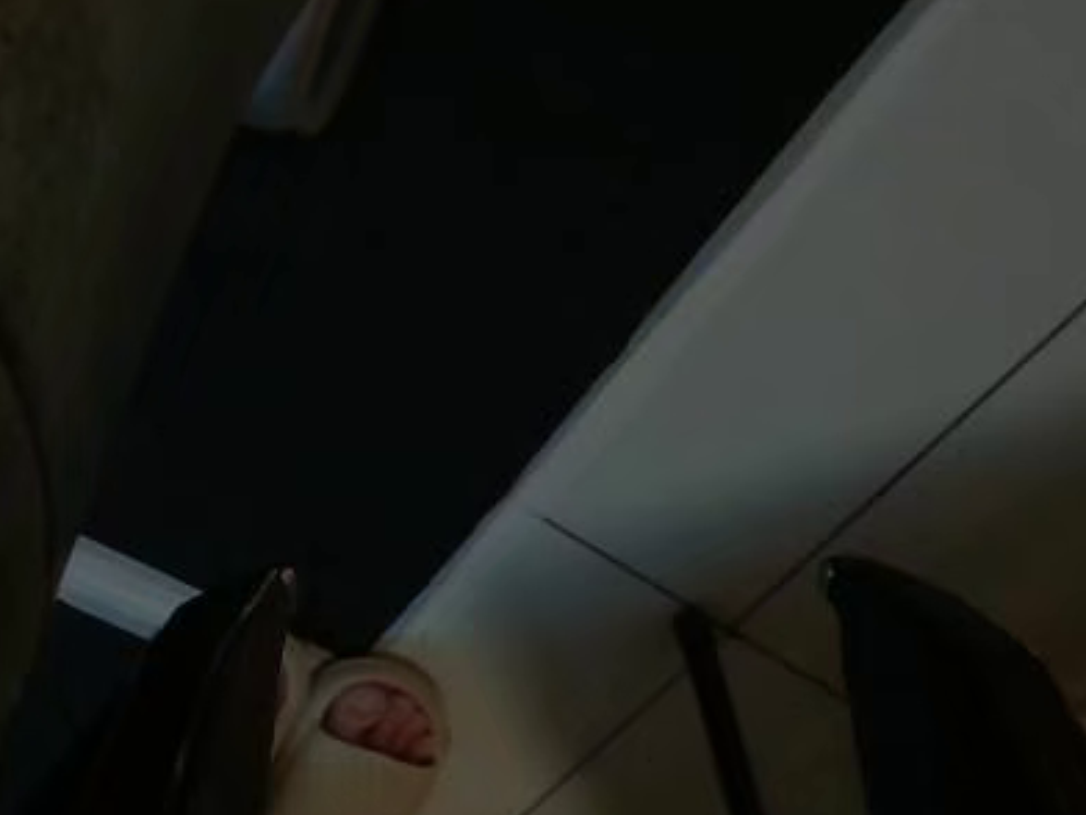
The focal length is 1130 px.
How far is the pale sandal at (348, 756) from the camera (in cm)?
71.8
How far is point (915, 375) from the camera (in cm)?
58.0
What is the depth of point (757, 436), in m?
0.600
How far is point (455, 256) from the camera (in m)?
0.539
